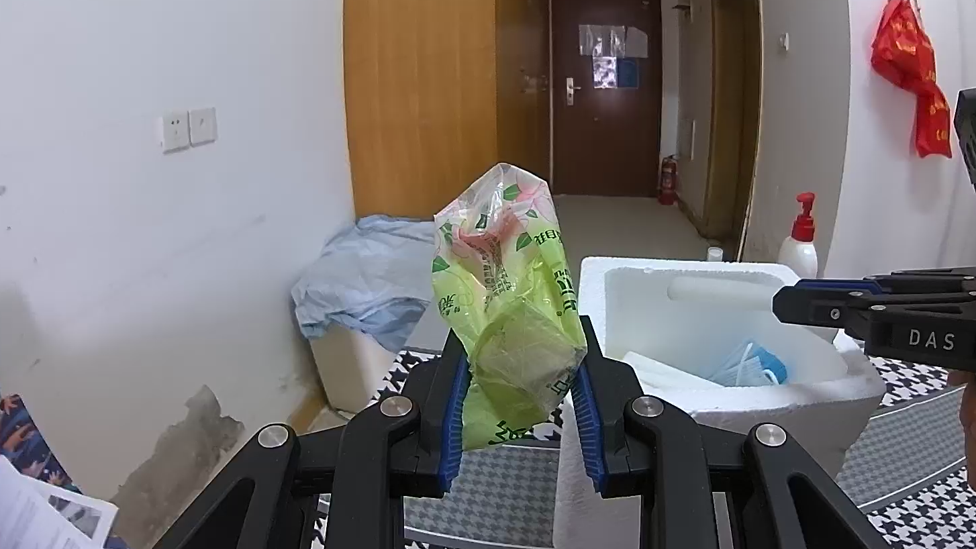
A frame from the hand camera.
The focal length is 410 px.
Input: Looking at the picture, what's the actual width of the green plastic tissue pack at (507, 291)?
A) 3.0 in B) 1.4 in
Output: B)
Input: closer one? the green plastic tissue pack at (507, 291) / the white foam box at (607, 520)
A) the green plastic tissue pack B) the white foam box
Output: A)
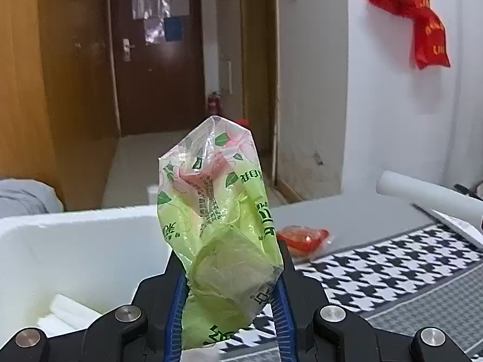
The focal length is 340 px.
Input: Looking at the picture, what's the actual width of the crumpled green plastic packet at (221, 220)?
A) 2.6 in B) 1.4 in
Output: B)
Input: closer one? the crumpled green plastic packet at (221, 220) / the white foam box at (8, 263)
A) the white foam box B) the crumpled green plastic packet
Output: B)
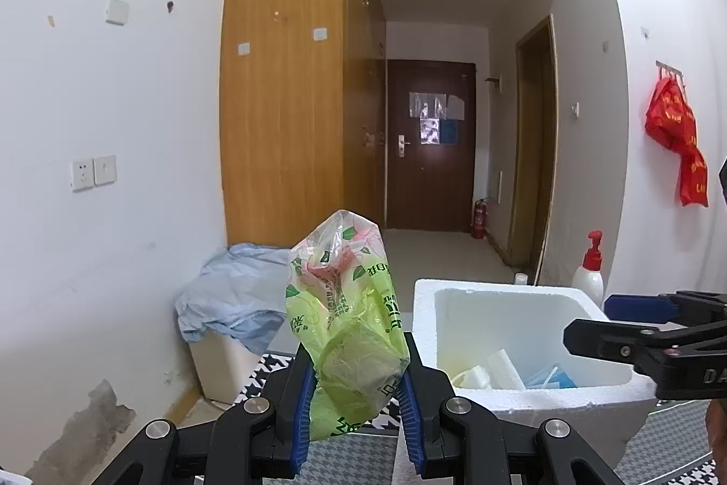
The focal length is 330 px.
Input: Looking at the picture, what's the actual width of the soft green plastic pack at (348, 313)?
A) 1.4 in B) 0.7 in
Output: A)
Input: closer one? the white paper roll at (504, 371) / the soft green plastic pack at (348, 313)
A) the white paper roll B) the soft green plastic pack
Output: B)
